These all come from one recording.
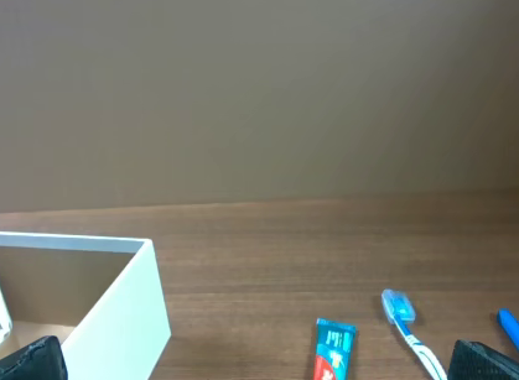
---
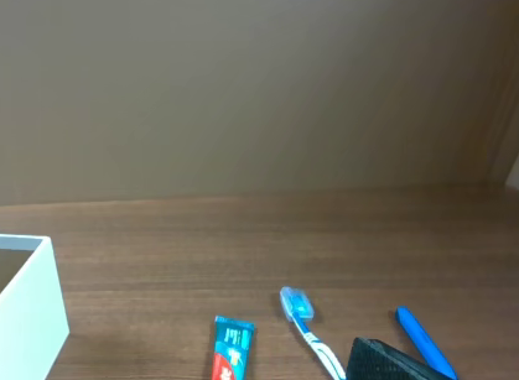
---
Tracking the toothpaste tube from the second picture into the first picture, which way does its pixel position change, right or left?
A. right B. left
A
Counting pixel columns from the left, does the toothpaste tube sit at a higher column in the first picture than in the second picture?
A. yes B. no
A
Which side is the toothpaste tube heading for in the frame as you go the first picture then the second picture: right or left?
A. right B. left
B
